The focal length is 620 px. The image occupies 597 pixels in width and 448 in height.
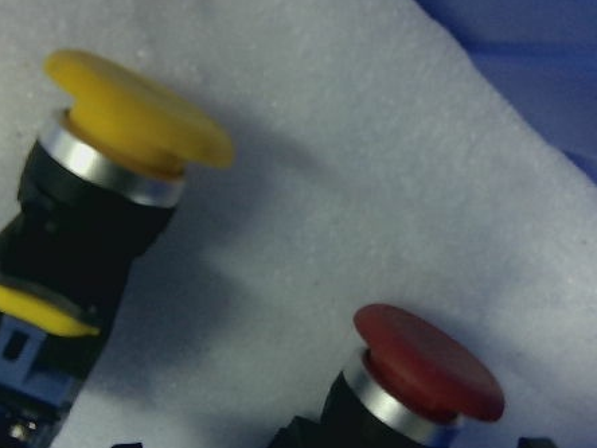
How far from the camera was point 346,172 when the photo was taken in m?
0.147

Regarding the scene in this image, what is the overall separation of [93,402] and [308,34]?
103 millimetres

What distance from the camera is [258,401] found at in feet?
0.525

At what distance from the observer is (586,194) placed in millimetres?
158

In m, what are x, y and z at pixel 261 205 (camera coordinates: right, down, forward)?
(-0.009, -0.004, 0.146)

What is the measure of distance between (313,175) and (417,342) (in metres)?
0.045

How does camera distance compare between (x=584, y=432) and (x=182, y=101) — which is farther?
(x=584, y=432)

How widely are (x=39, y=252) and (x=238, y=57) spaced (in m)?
0.058

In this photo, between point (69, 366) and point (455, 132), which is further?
point (455, 132)

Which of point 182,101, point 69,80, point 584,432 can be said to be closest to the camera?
point 69,80

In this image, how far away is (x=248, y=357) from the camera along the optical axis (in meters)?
0.156

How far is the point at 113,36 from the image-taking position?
13.2 centimetres

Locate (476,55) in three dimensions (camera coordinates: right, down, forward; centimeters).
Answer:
(4.0, -3.7, 14.1)

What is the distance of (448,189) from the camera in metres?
0.152

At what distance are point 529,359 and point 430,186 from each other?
5.7 centimetres

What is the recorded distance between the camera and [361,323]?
0.483ft

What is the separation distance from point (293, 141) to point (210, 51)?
0.089 ft

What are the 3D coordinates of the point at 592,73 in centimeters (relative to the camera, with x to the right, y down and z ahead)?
(4.8, -2.5, 10.4)

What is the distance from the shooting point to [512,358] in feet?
0.550

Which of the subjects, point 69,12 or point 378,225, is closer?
point 69,12

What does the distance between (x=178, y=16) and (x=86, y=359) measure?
0.073 m

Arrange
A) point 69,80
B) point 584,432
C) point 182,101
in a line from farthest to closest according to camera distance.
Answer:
point 584,432
point 182,101
point 69,80

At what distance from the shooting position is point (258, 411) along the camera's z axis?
16.1 centimetres
